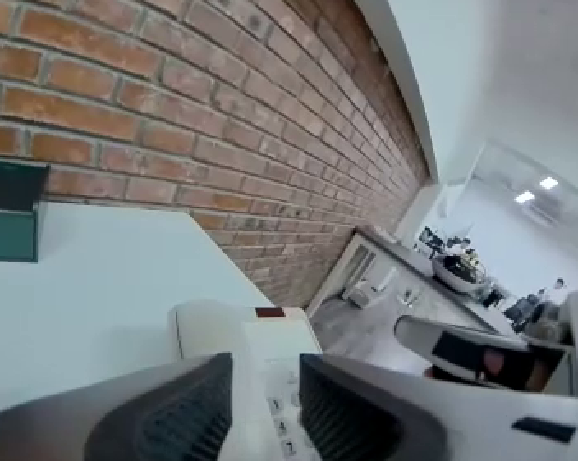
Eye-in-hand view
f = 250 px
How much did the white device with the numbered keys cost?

The photo gives no way to tell what it cost.

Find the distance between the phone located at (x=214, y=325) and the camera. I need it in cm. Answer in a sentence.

The phone located at (x=214, y=325) lies at roughly 19.5 centimeters from the camera.

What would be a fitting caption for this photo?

A gripper reaches toward a white device with numbered keys beside a brick wall.

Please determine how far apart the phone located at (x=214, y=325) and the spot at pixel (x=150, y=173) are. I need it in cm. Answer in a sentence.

The distance separating the phone located at (x=214, y=325) and the spot at pixel (x=150, y=173) is roughly 39.7 centimeters.

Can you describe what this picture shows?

A tilted wide-angle view shows two dark ridged gripper fingers near a white keypad device on a white surface, with a brick wall behind and a bright room with ceiling lights off to the right.

